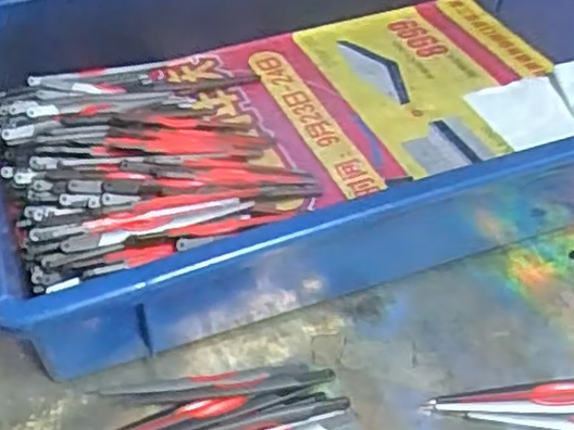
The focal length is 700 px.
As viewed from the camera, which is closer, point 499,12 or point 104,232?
point 104,232

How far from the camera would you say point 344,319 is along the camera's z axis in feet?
1.228

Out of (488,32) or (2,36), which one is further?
(488,32)

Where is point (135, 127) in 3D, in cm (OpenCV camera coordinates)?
(-9.3, -5.2, 43.2)

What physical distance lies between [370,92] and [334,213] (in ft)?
0.710

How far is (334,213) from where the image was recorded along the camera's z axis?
327mm

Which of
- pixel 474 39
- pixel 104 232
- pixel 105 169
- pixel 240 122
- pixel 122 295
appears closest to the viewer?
pixel 122 295

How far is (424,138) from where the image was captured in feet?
1.573

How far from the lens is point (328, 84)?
53.1 centimetres

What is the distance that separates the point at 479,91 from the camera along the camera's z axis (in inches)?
20.44

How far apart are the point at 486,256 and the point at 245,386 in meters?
0.164

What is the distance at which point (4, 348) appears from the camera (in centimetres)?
35.5

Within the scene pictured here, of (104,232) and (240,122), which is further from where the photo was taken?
(240,122)

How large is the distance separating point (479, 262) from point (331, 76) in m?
0.197

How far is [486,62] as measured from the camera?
1.854ft

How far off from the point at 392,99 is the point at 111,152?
0.209m

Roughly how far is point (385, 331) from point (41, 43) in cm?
33.1

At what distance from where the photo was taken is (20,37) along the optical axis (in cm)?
50.7

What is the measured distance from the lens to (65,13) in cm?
50.7

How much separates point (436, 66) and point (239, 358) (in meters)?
0.296

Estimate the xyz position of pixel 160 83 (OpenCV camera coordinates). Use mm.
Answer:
(-93, -95, 521)

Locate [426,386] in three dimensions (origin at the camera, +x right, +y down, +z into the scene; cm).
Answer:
(6.8, 8.5, 34.6)

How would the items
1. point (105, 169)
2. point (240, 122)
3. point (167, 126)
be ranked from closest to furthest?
point (105, 169) < point (167, 126) < point (240, 122)
